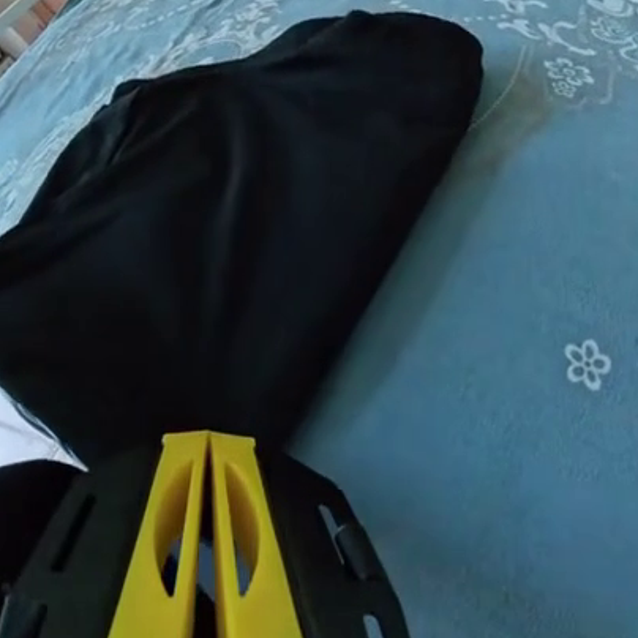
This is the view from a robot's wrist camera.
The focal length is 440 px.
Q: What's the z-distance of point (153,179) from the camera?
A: 329 mm
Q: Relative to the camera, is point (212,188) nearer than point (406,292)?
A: no
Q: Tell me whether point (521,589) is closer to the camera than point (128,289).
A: yes
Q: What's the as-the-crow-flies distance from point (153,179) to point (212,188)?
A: 54 mm
